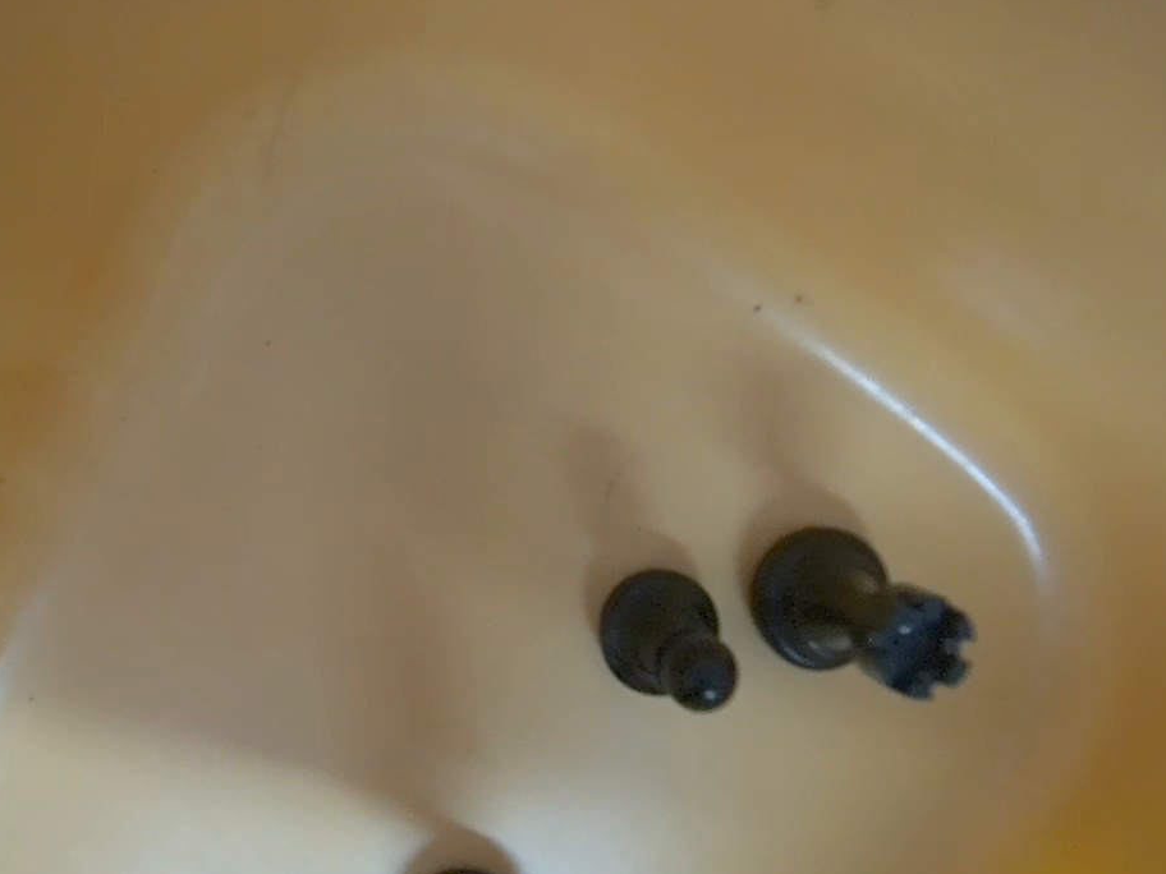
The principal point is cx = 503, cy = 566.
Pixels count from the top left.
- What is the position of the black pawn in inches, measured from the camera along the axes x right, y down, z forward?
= [0.9, 0.4, 4.0]
